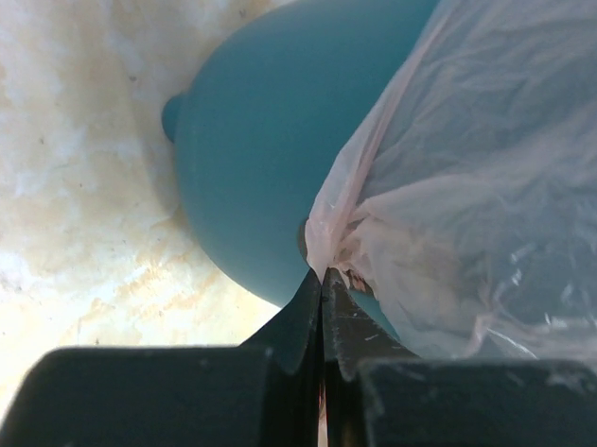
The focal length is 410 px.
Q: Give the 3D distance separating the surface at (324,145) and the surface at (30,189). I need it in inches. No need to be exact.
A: 6 inches.
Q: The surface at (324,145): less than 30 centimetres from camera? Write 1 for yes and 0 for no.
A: 1
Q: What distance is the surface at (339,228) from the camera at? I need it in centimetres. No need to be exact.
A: 15 centimetres.
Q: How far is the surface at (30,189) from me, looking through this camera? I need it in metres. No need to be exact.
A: 0.23 metres.
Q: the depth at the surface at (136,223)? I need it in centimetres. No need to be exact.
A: 27 centimetres.
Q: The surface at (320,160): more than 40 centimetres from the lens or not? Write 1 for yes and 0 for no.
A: 0
